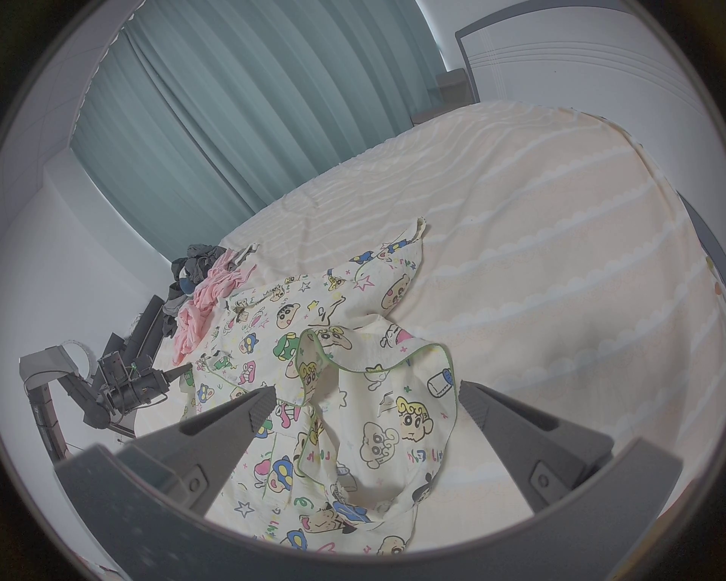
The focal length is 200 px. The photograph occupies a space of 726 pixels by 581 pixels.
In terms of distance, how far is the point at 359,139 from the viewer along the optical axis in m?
1.108

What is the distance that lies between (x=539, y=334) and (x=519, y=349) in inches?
1.07

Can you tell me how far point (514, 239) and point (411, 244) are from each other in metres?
0.146

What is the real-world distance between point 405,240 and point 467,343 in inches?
7.43

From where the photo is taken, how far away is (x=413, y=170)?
0.488m

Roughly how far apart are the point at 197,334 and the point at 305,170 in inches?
49.94

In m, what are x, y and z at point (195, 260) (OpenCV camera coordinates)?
(-0.694, -0.125, 0.652)

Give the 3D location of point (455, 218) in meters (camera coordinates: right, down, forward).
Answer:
(0.154, -0.119, 0.295)

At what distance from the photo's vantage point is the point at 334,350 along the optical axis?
177 millimetres

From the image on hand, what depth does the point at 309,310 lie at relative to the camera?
32.6 cm

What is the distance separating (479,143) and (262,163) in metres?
1.445

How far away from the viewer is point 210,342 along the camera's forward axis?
43.6 cm

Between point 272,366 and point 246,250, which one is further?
point 246,250

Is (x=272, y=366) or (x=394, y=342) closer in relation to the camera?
(x=394, y=342)

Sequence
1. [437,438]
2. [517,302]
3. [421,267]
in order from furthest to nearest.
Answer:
[421,267], [517,302], [437,438]

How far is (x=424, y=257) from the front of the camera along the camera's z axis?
28.5cm

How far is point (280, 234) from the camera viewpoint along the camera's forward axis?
667mm

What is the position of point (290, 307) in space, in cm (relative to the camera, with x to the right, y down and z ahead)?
(-13.3, 3.1, 34.6)

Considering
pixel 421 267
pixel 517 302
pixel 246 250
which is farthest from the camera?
pixel 246 250

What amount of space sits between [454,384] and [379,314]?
4.60 inches

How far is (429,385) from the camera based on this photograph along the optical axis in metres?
0.184

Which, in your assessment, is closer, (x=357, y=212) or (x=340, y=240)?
(x=340, y=240)

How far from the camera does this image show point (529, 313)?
16.8 centimetres
